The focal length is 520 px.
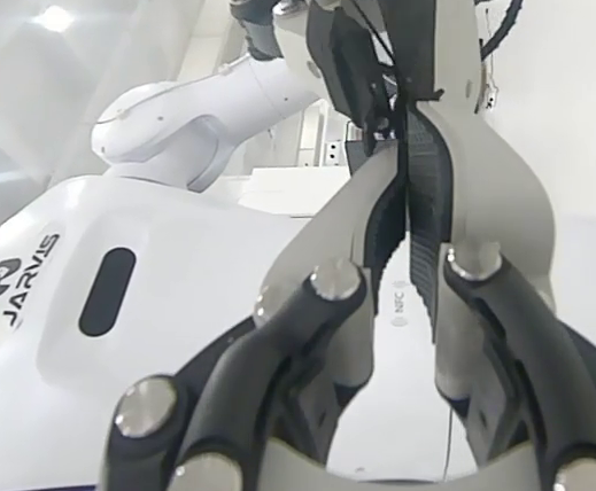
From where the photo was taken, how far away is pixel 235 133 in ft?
1.845

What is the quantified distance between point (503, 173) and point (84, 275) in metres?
0.396

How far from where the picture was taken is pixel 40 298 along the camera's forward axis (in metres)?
0.429

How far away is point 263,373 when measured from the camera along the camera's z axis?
80mm

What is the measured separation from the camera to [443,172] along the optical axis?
101mm

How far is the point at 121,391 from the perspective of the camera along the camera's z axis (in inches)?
16.27

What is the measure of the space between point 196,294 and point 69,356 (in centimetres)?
8.8

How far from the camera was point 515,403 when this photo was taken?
0.073 m

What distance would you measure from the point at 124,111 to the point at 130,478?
54.2cm

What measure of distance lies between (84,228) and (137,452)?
40.8cm

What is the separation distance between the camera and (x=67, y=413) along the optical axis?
1.355 ft

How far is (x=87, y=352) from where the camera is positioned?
1.382 feet

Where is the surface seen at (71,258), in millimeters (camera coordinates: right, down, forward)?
(-163, 2, 441)

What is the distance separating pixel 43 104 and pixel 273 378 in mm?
6356

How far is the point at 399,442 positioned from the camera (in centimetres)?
40.5

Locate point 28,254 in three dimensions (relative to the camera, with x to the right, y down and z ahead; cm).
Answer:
(-19.7, -0.2, 45.2)

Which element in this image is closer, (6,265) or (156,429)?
(156,429)

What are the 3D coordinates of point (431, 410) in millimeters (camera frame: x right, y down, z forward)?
(103, 118, 401)
